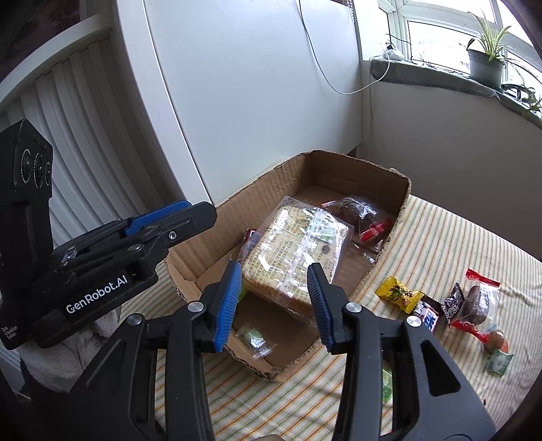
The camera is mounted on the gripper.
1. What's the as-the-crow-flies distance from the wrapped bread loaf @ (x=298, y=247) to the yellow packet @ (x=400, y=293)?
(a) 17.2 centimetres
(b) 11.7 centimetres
b
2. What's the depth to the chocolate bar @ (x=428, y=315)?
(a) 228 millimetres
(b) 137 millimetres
b
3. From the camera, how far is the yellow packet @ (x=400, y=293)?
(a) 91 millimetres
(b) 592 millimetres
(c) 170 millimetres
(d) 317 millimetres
c
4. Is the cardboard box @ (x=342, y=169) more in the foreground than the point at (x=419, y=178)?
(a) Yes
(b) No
a
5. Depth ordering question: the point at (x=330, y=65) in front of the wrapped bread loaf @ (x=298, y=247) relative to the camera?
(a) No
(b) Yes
a
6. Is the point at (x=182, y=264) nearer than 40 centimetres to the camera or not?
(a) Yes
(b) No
a
